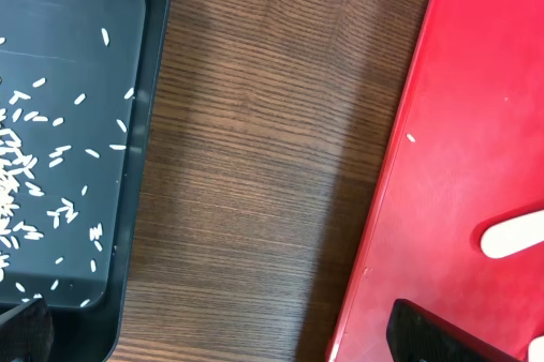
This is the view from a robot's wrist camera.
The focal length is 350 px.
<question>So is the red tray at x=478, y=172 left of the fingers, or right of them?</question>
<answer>right</answer>
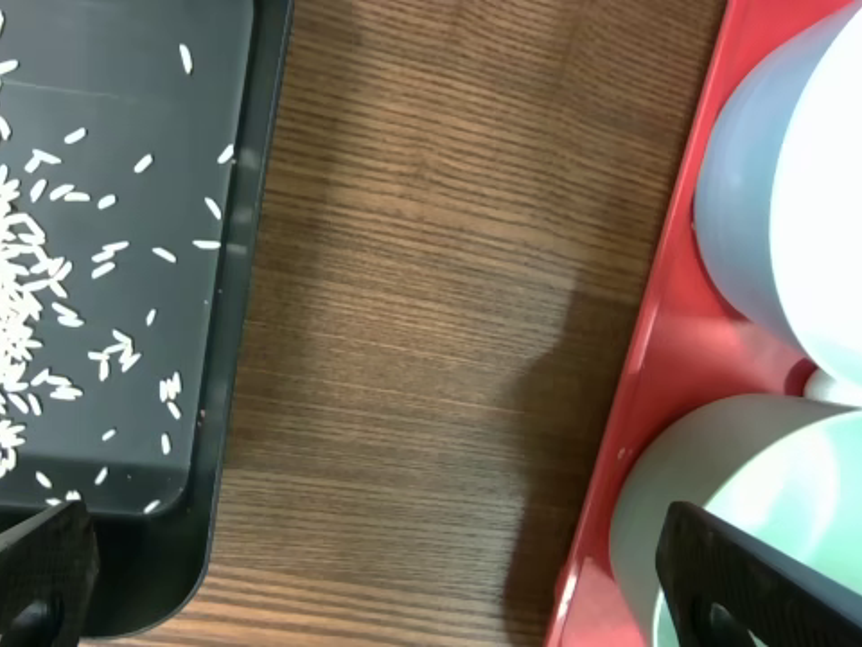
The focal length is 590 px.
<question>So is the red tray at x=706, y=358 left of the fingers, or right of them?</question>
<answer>right</answer>
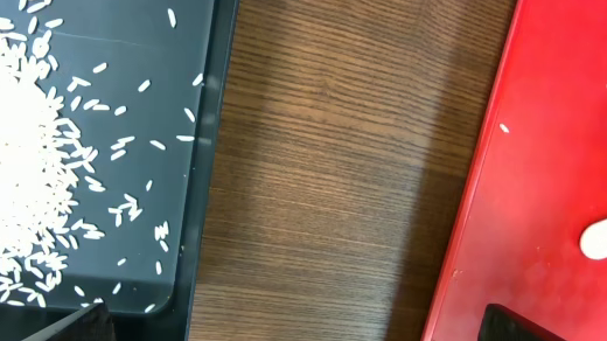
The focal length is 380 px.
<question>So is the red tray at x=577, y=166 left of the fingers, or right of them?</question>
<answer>right</answer>
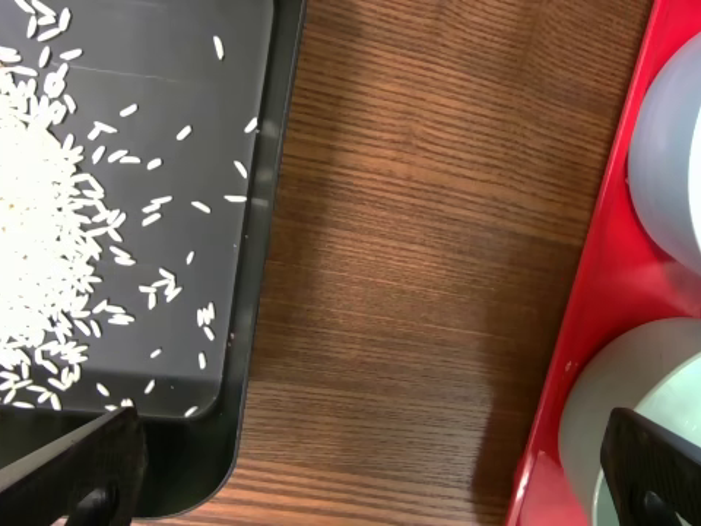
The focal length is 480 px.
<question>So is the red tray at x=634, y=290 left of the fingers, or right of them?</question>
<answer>right</answer>
